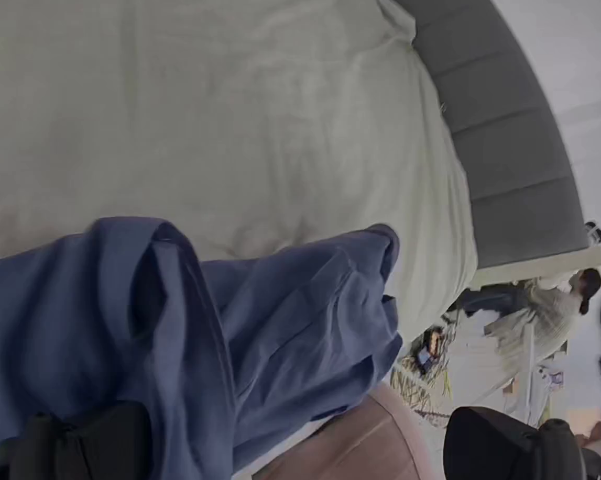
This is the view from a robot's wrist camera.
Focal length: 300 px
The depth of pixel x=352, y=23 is 501 millimetres.
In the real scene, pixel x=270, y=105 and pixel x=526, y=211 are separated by 584 millimetres, point to point.
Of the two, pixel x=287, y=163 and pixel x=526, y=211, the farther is pixel x=526, y=211.
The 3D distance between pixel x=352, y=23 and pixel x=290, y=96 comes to 351 millimetres.
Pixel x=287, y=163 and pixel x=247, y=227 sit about 91 millimetres from each other.
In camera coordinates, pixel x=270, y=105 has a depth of 295 millimetres.
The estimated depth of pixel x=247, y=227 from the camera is 250 millimetres.
